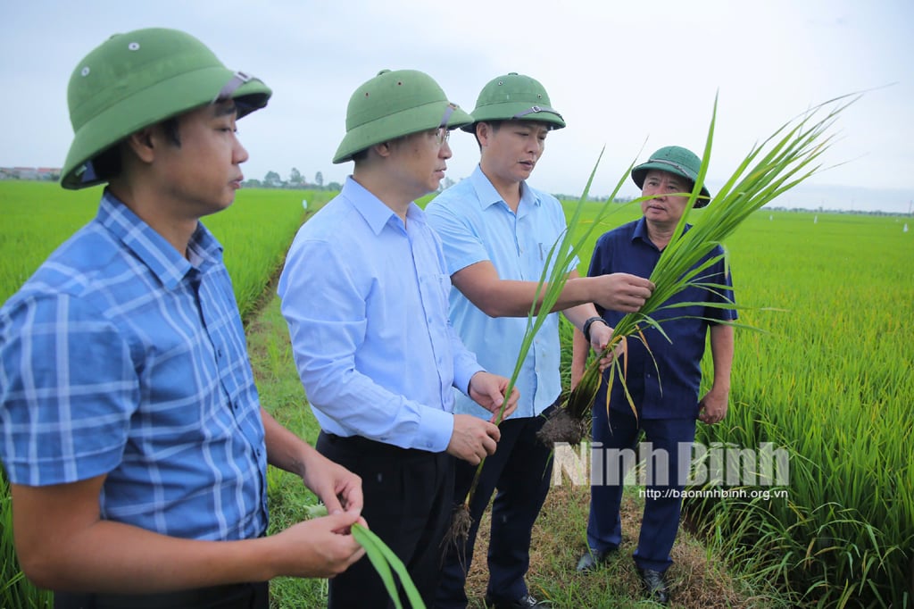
Q1. Of the green pith helmet near [145, 92] and the light blue button-up shirt near [375, 322], which has the smaller depth? Answer in JSON.
A1. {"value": "green pith helmet"}

Q2. Need the farther of point [770, 414] and the black trousers near [173, 598] from the camera. Answer in JSON.
A2. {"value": "point [770, 414]"}

Q3. How far away does point [515, 232] sit from the point where this was shot? (Unit: centimeters) Answer in JSON.
A3. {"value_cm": 199}

